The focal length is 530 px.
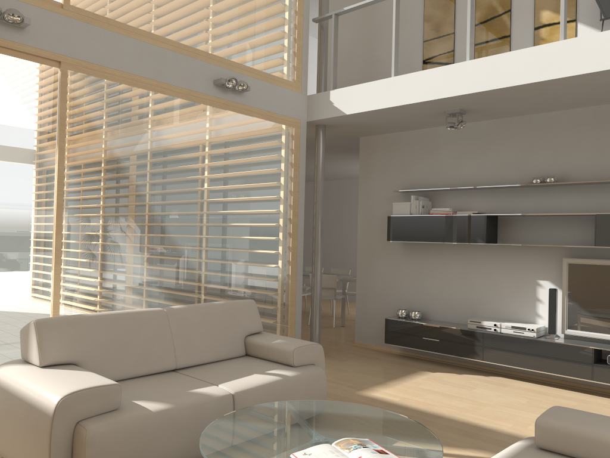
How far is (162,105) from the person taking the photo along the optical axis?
15.2 ft

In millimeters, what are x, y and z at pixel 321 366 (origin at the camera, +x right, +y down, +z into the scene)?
(131, 1057, 4066)

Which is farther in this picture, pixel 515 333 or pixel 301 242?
pixel 301 242

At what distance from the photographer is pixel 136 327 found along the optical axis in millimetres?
3529

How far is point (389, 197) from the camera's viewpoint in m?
6.57

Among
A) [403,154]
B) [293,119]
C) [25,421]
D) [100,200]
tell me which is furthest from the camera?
[403,154]

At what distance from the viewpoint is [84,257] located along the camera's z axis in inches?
163

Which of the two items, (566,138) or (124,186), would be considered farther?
(566,138)

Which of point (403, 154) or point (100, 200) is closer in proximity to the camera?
point (100, 200)

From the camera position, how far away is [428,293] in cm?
617

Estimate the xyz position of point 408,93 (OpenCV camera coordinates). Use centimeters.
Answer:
(101, -132, 516)

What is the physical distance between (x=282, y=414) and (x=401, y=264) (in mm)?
3724

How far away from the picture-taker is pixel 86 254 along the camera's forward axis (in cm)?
414

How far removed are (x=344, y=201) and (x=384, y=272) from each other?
539 centimetres

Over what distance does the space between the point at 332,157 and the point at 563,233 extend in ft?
13.8

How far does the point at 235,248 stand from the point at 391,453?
3.15m

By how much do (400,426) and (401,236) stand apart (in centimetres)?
345

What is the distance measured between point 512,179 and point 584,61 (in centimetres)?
164

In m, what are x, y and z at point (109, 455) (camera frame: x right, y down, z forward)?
(-0.97, 1.13, 2.63)

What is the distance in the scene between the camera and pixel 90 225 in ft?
13.7

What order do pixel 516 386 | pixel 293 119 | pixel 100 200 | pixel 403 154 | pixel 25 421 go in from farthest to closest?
pixel 403 154, pixel 293 119, pixel 516 386, pixel 100 200, pixel 25 421

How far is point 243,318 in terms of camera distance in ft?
13.9

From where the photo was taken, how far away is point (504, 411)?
14.1 feet
